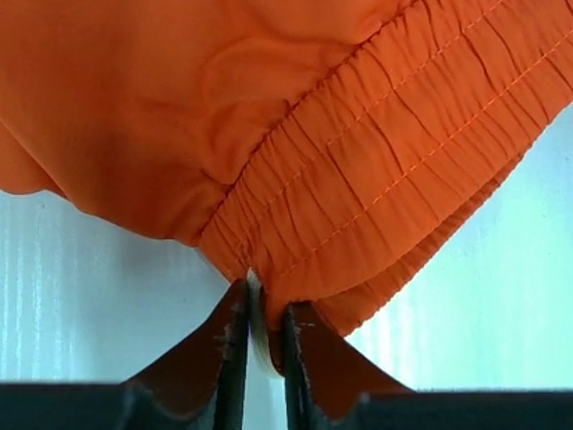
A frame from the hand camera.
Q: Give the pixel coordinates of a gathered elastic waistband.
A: <459, 73>
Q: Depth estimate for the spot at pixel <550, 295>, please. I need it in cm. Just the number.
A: 17.4
